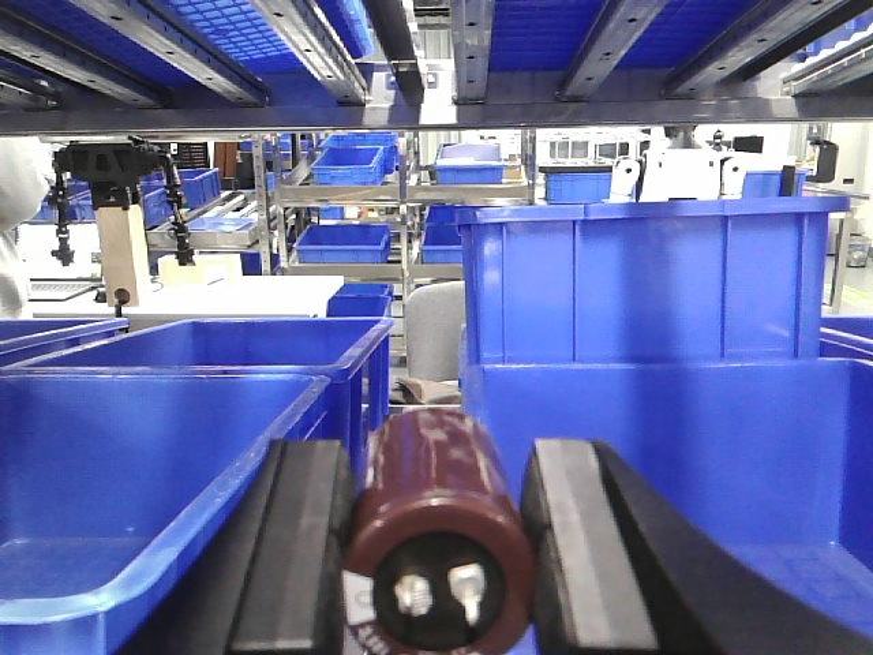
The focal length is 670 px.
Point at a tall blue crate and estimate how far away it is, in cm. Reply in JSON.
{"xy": [640, 272], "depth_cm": 59.5}
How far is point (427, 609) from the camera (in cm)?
9.3
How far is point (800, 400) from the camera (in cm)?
56.6
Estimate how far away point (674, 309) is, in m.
0.597
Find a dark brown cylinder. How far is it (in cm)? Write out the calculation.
Pixel: (437, 517)
Edges: (351, 530), (524, 530)
Apparent span = 524 - 351 = 173 px
True span ≈ 2.4 cm
Distance from the camera = focal length × true span / apparent span = 670 × 2.4 / 173 = 9.3 cm
